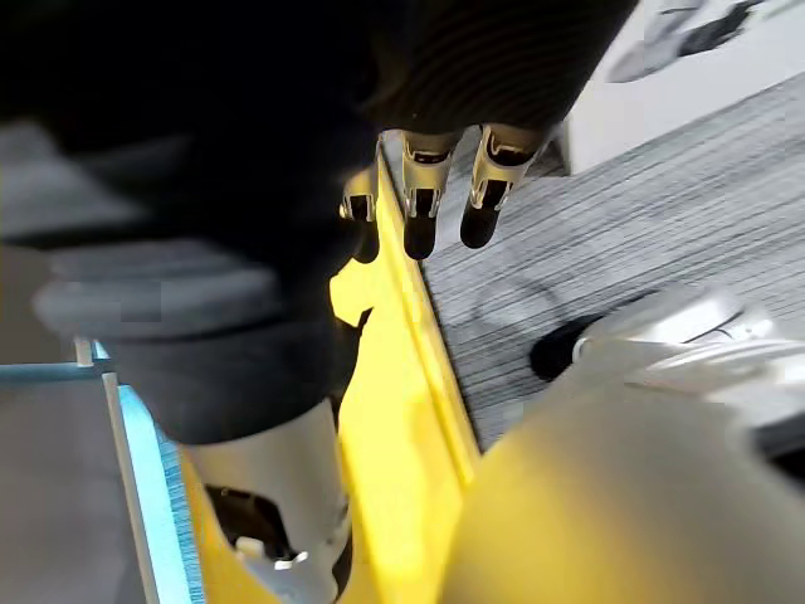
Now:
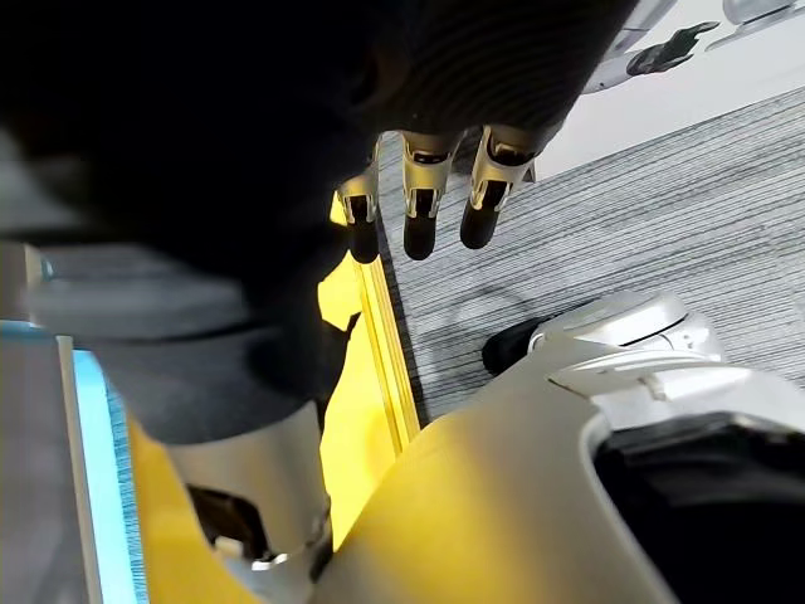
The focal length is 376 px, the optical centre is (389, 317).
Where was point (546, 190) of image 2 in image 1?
[585, 183]
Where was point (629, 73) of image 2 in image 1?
[678, 54]
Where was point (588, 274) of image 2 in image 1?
[639, 267]
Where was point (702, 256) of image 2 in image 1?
[765, 237]
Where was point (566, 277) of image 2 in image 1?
[615, 272]
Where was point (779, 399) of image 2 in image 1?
out of view
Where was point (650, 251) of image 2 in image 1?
[707, 236]
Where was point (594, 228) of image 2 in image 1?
[641, 218]
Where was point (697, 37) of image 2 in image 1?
[749, 9]
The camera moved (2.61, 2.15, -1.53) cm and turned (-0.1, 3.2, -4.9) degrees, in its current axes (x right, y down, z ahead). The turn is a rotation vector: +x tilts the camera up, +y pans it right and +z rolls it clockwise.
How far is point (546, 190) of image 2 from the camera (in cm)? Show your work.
Match in image 1: (585, 183)
Lens distortion: small
Without the rotation = (585, 183) rotated by (0.1, -3.2, 4.9) degrees = (569, 202)
Disparity in x = 569 - 546 = 23 px
Pixels from centre = 569 - 389 = 180 px
Depth = (focal length * move right - pixels from centre * move ahead) / disparity = (376 * 2.61 - 180 * (-1.53)) / 23 = (981.36 - (-275.4)) / 23 = 1256.76 / 23 = 54.6 cm
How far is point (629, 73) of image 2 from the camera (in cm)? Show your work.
Match in image 1: (678, 54)
Lens distortion: too large to triangulate
Depth ≈ 35.2 cm
